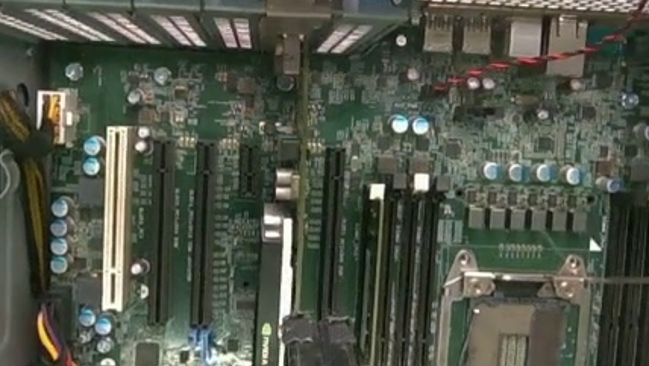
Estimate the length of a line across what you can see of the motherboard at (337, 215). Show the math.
Actual span ≈ 27.3 cm
Edge pixels: (52, 212), (610, 219)
Apparent span = √((610 - 52)² + (219 - 212)²) = 558 px
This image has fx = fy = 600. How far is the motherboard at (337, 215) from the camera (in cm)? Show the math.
Distance = focal length · actual span / apparent span = 600 · 27.3 / 558 = 29.4 cm
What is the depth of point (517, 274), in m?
0.292
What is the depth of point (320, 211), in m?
0.290
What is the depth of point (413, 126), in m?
0.288
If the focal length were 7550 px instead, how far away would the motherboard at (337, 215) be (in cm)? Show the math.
Distance = focal length · actual span / apparent span = 7550 · 27.3 / 558 = 369.4 cm
